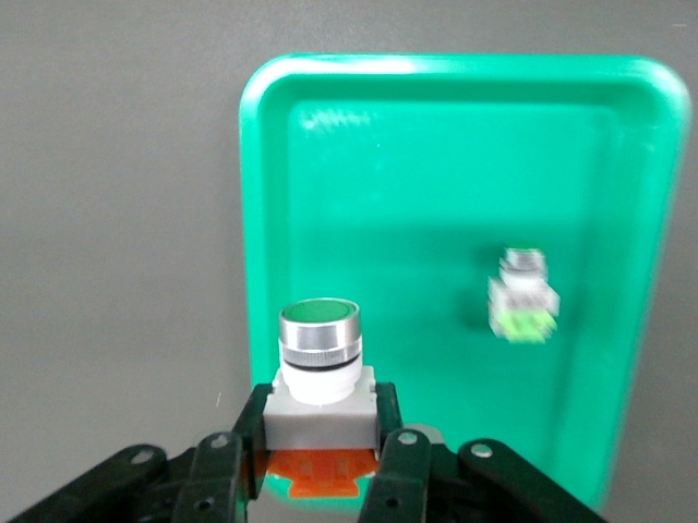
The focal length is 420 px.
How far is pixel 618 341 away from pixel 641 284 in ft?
0.135

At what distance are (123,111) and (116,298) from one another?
0.142m

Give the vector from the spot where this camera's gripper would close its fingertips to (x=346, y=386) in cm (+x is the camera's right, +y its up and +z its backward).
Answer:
(0.8, 2.3, 2.5)

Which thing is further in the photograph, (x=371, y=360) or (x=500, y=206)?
(x=371, y=360)

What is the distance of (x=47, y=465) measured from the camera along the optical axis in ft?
1.269

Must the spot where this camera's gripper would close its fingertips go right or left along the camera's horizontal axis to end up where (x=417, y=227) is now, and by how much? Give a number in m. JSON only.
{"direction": "right", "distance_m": 0.056}

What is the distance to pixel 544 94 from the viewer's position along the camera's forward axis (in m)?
0.257

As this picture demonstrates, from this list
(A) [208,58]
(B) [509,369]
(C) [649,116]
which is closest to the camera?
(C) [649,116]

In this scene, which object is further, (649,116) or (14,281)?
(14,281)

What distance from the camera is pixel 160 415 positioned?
36.0cm

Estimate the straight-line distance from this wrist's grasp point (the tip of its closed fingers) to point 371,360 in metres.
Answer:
0.165

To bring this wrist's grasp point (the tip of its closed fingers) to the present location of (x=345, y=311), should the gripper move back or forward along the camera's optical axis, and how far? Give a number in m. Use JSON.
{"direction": "back", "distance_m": 0.020}

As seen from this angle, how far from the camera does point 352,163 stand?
0.288 metres

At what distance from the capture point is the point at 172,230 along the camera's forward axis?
0.313m

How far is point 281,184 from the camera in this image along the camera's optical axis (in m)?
0.290

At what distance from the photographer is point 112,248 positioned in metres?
0.322

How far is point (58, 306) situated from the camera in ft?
1.116

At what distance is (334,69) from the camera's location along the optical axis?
250 mm

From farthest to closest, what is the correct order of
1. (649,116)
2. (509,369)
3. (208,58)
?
(509,369) → (208,58) → (649,116)

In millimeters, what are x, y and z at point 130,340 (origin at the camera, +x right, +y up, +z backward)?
(-181, -61, -343)

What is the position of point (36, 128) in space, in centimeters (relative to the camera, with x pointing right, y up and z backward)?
(-22.7, 9.9, -30.1)

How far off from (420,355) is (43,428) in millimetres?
342

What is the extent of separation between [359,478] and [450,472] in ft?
0.134

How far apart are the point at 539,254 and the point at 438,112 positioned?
113 mm

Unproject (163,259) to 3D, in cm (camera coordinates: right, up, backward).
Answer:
(-14.4, 0.5, -32.0)

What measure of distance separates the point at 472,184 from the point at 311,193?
4.35 inches
